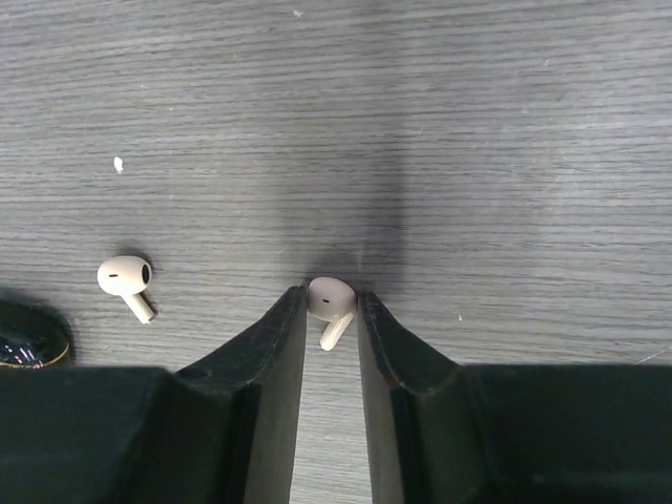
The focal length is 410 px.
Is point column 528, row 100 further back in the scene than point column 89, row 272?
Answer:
nope
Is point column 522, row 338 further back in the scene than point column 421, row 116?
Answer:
yep
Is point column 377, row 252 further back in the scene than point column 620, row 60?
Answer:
yep
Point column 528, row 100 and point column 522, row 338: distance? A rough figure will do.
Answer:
about 3 in
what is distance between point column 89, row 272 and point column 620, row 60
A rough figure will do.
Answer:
about 8 in
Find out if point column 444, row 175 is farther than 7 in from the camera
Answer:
nope
